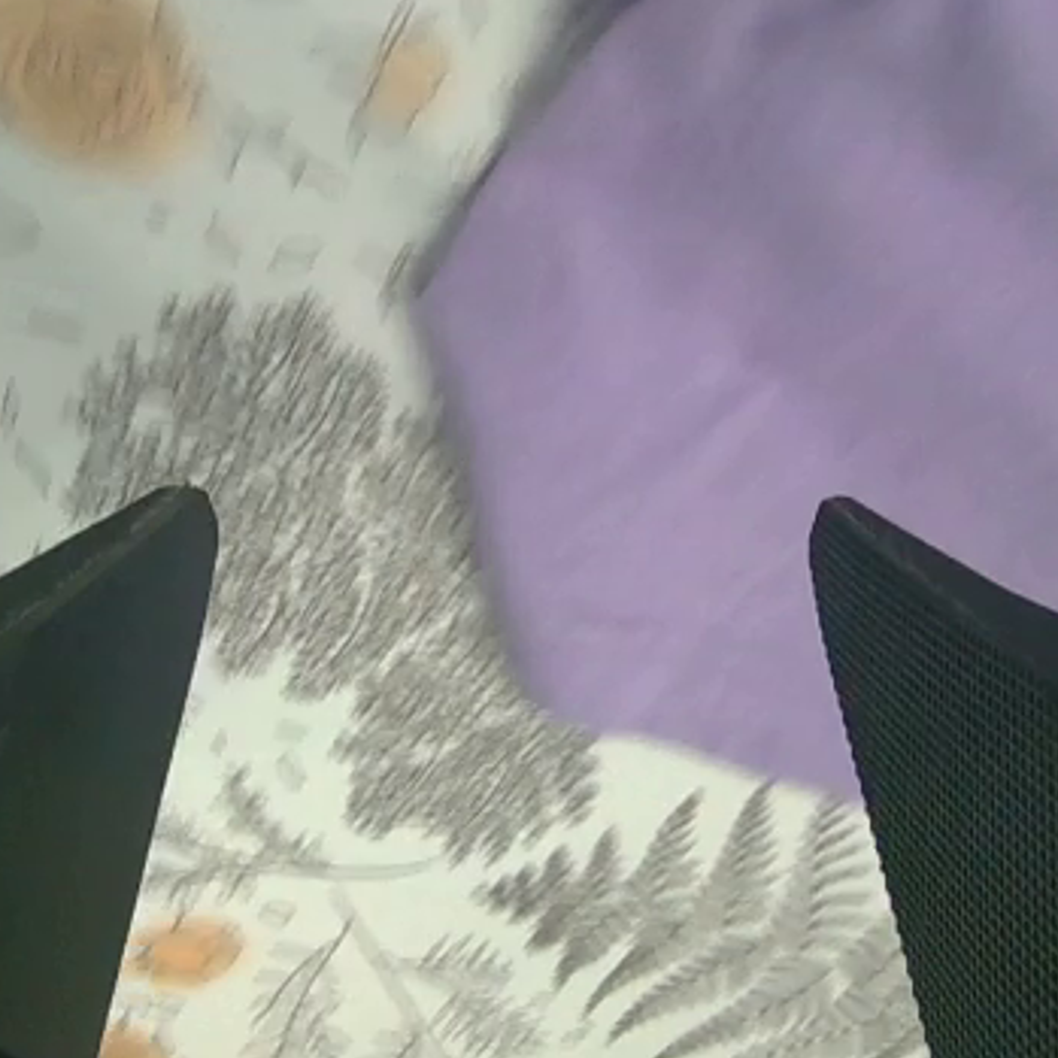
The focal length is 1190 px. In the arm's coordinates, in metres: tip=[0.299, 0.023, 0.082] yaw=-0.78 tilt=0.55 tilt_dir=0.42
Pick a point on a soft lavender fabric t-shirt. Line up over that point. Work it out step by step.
Soft lavender fabric t-shirt: pixel (1017, 168)
Going straight down, the gripper lands at: (420, 337)
Error right in the image ≈ 0.106 m
Error up in the image ≈ 0.029 m
Image right, in the arm's axes = (cos(yaw), sin(yaw)) = (cos(-0.78), sin(-0.78)) = (0.711, -0.703)
Image up, in the arm's axes = (-sin(yaw), cos(yaw)) = (0.703, 0.711)
Move = error right × image right + error up × image up = 0.106 × (0.711, -0.703) + 0.029 × (0.703, 0.711) = (0.096, -0.054) m
New position = tip + move = (0.299, 0.023) + (0.096, -0.054) = (0.395, -0.031) m
Length of the move = √(0.096² + (-0.054)²) = 0.110 m
Lined up already (within 0.02 m)? 0.110 ≥ 0.02, so no
